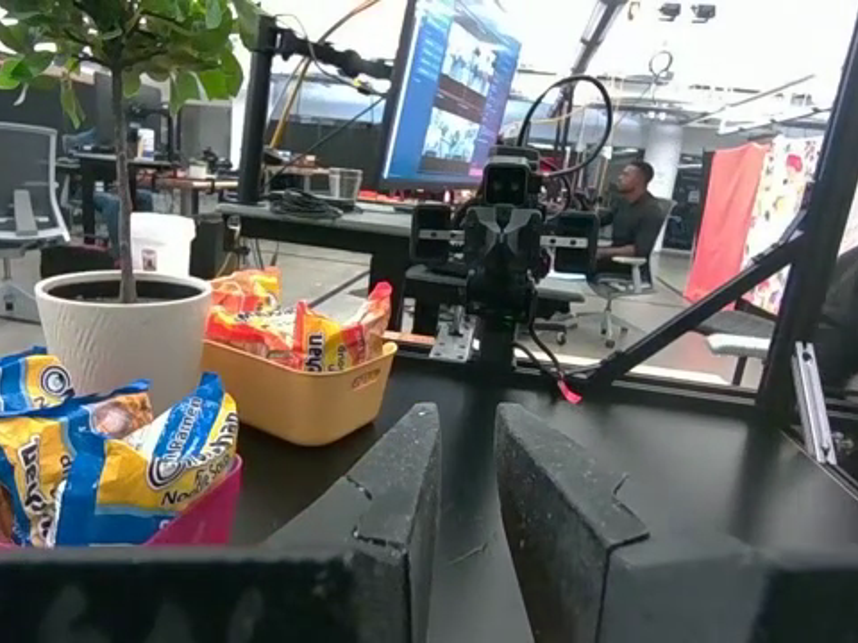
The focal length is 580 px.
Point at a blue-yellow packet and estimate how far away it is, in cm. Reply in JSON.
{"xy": [138, 479], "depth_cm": 28.2}
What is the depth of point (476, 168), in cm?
145.3
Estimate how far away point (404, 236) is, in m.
1.163
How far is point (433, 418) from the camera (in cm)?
9.6
